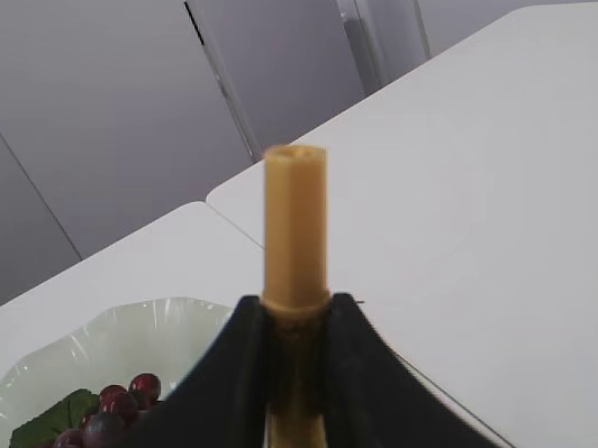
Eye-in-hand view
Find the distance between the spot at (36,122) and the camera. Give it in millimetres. 1035
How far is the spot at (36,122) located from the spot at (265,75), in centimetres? 46.1
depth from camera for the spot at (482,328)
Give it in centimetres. 35.5
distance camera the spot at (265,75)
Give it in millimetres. 1171
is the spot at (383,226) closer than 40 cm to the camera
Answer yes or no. No
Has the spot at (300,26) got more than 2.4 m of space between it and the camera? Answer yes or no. No
